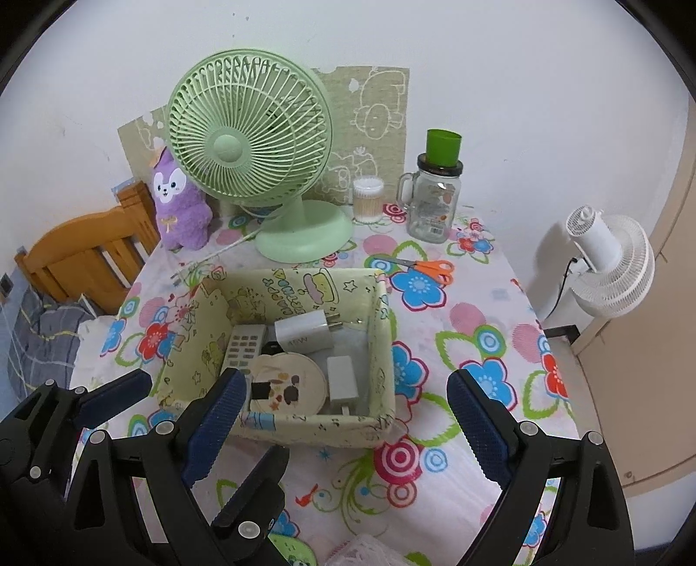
Prompt: Please compare the filled basket at (304, 425) and the surface at (557, 197) and say which is nearer to the camera.
Response: filled basket at (304, 425)

Prompt: When you look at this photo, can you tell me which of the two, the surface at (239, 124) or the surface at (166, 304), is positioned farther away from the camera that took it?
Response: surface at (166, 304)

Prompt: I'm trying to tell which is farther from the camera, the surface at (189, 271) or the surface at (303, 482).
Response: surface at (189, 271)

Prompt: Range to the surface at (533, 339)? (in inches) Digits only.
Response: 12.0

Prompt: The surface at (303, 482) from the filled basket at (304, 425), distance? (in inches) Digits only.
Response: 4.2

Prompt: Looking at this photo, what's the depth of the surface at (195, 191)? (in inches) Digits only.
Response: 16.0

